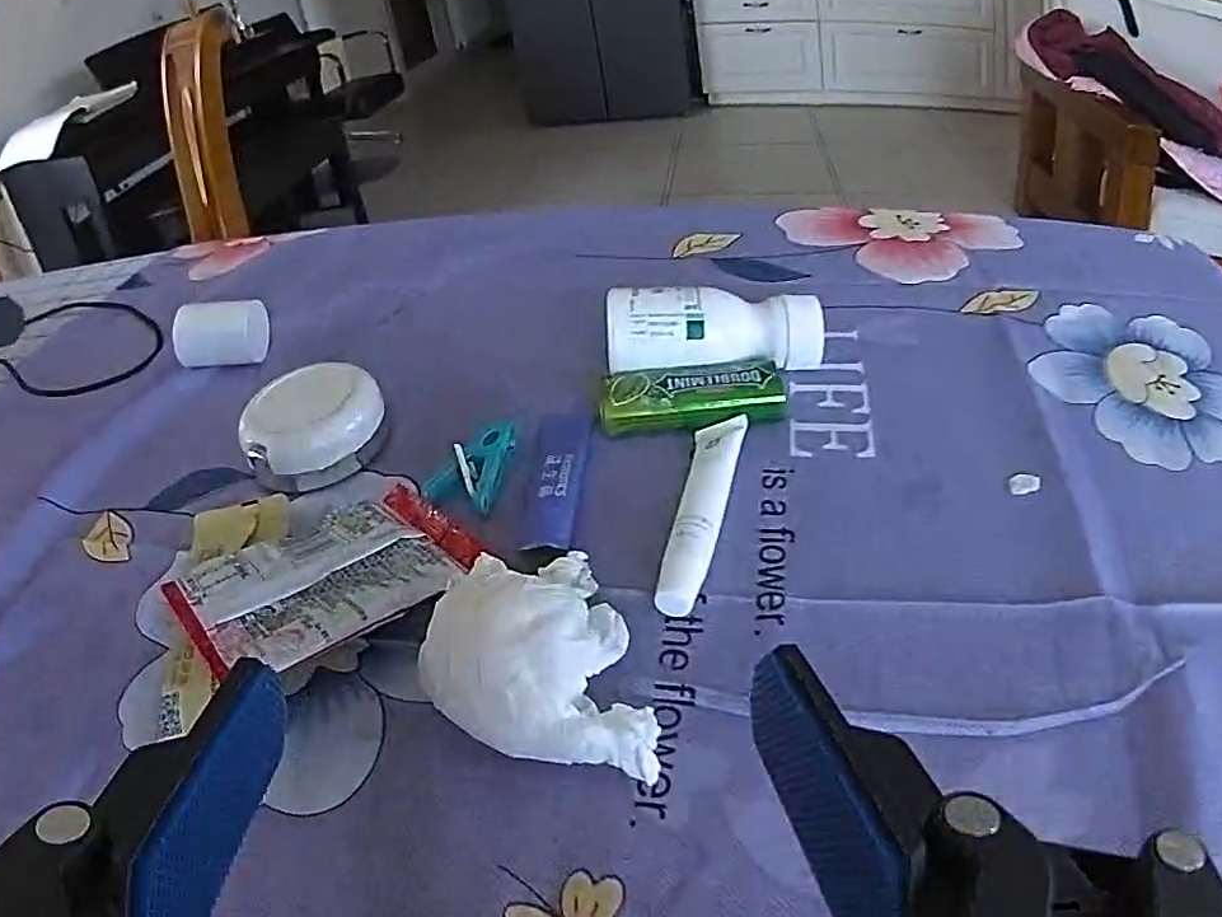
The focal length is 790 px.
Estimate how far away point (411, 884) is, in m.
0.198
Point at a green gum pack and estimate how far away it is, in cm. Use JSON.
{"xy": [689, 399], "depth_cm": 31.9}
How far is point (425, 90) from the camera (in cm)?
433.3
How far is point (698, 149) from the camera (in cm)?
290.2
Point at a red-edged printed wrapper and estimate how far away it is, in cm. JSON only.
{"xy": [318, 589], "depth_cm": 27.3}
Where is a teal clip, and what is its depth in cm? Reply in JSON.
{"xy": [481, 466], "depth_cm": 33.2}
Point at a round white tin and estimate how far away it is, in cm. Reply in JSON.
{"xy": [314, 408], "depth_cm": 34.7}
